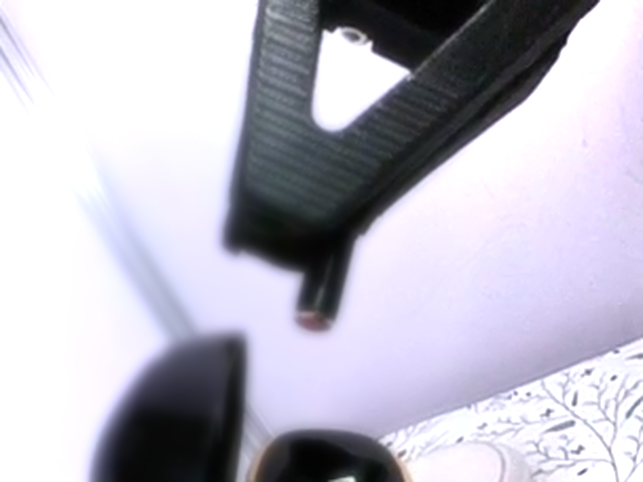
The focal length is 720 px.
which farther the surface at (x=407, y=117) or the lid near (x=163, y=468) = the surface at (x=407, y=117)
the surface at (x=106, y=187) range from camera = 885 millimeters
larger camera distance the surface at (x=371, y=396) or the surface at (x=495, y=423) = the surface at (x=371, y=396)
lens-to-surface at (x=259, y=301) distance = 856 millimeters
